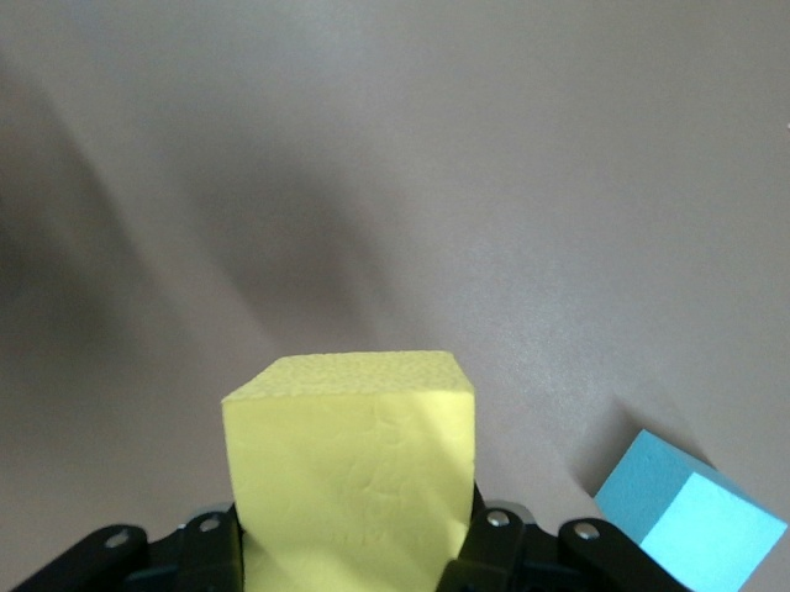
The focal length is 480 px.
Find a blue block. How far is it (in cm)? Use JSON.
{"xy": [684, 512], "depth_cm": 25.8}
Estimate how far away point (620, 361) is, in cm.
30.7
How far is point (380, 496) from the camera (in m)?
0.108
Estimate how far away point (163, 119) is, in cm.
29.8
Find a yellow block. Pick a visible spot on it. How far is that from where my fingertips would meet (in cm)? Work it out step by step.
Where the fingertips would meet: pixel (366, 471), depth ~ 16.4 cm
Yellow block: pixel (352, 444), depth ~ 10.6 cm
Forward = object depth - fingertip depth = 10.6 - 16.4 = -5.8 cm
Right of the fingertips ~ 0.1 cm
Down from the fingertips ~ -2.7 cm
Distance = sqrt(forward**2 + right**2 + down**2) = sqrt((-5.8)**2 + 0.1**2 + (-2.7)**2) = 6.4 cm
